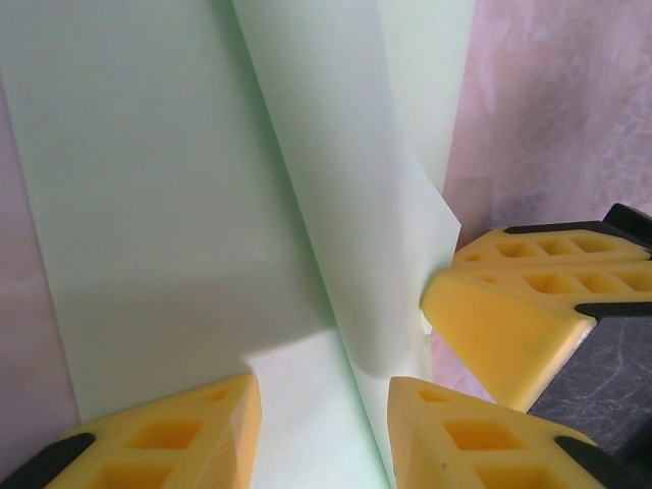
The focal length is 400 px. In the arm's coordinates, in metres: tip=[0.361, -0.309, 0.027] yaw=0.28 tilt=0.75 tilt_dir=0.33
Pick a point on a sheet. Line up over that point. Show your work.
Sheet: pixel (173, 184)
Where the gripper would land: (295, 372)
Offset right in the picture ≈ -0.024 m
Offset up in the picture ≈ 0.052 m
Picture right, in the arm's axes = (cos(yaw), sin(yaw)) = (cos(0.28), sin(0.28)) = (0.961, 0.276)
Picture up, in the arm's axes = (-sin(yaw), cos(yaw)) = (-0.276, 0.961)
Move = offset right × picture right + offset up × picture up = -0.024 × (0.961, 0.276) + 0.052 × (-0.276, 0.961) = (-0.037, 0.043) m
Target = tip + move = (0.361, -0.309) + (-0.037, 0.043) = (0.324, -0.266) m
Distance to move = √((-0.037)² + 0.043²) = 0.057 m
Lined up to begin with (within 0.02 m)? 0.057 ≥ 0.02, so no
